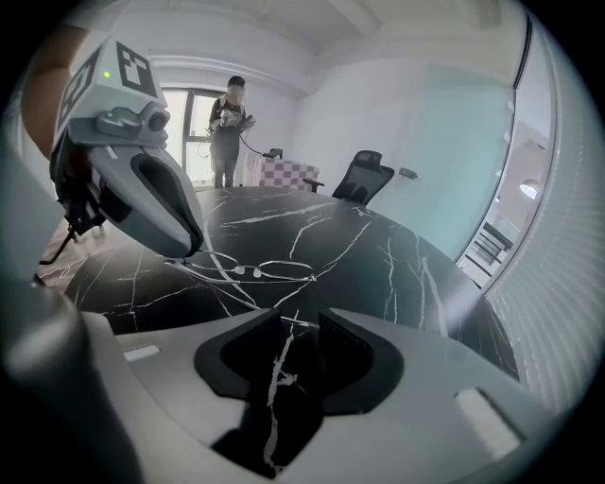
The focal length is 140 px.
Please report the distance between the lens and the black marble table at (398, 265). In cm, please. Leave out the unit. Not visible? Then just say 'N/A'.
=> 23.3
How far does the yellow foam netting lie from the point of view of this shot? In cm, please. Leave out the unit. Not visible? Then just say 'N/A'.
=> N/A
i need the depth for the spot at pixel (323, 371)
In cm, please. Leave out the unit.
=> 8.4
